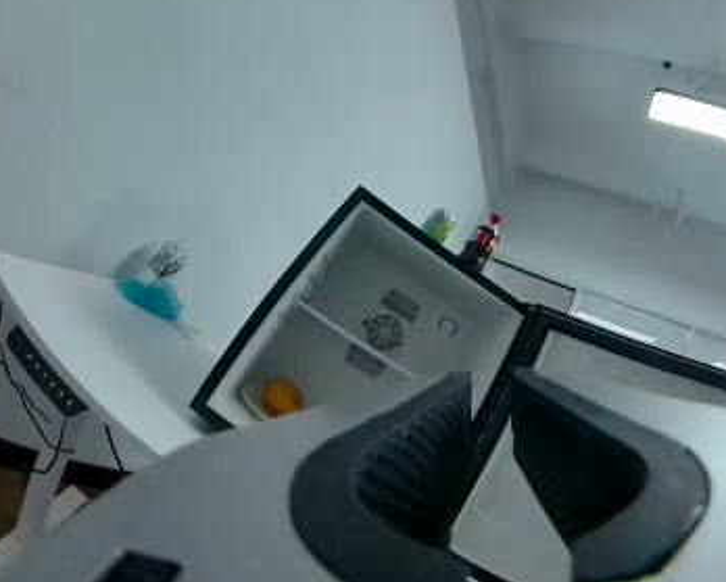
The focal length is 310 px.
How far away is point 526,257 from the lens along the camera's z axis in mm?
2537

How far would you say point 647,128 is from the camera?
1.436 metres

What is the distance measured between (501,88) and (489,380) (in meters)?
2.318

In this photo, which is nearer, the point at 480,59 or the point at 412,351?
the point at 412,351

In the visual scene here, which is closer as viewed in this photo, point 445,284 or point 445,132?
point 445,284

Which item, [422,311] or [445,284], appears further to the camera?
[422,311]

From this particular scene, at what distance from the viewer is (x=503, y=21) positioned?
149.9 cm

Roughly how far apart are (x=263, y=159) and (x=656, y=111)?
1870 mm

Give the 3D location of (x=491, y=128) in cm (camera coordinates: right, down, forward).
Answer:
(95.8, -128.0, 210.7)

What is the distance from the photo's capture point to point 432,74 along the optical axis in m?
1.269

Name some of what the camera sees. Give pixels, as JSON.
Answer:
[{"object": "fridge", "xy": [355, 336]}]

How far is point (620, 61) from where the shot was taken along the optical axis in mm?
1203

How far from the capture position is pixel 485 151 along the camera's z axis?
2.209 m

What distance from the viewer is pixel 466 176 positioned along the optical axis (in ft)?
6.259

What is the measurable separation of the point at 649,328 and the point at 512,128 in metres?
2.168

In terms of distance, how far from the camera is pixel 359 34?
0.922 meters

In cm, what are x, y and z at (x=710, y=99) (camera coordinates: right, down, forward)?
(213.8, -113.9, 90.9)

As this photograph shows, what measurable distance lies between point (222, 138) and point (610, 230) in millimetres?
2908
